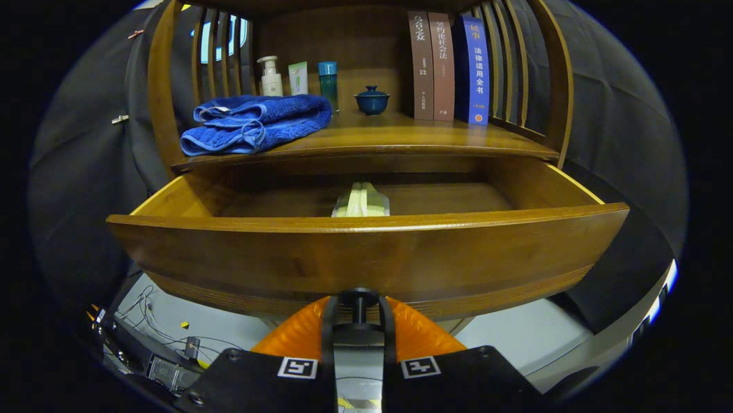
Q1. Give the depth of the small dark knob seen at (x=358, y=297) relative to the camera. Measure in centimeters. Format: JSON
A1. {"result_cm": 13.2}

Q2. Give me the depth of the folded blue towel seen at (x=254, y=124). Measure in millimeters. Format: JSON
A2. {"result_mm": 231}

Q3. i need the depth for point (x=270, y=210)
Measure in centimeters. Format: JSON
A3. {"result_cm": 31.7}

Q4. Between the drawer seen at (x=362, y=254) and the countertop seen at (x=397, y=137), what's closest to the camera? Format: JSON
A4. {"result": "drawer"}

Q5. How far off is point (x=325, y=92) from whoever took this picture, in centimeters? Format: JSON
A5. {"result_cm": 41.0}

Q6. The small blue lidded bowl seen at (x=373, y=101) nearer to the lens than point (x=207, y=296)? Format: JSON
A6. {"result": false}

